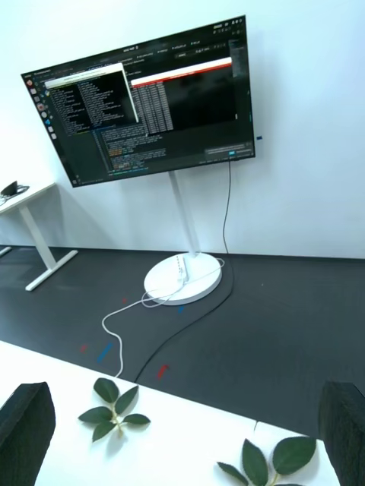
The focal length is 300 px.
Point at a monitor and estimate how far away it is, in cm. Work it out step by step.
Location: (195, 96)
Opposite edges: (49, 138), (249, 85)
Apparent span = √((249 - 49)² + (138 - 85)²) = 207 px
Real span ≈ 108.5 cm
Depth = focal length · real span / apparent span = 300 · 108.5 / 207 = 157.2 cm
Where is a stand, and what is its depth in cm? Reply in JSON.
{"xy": [194, 276], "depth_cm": 200.6}
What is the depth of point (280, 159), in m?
1.676
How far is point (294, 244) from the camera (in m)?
1.941
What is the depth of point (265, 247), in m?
2.045
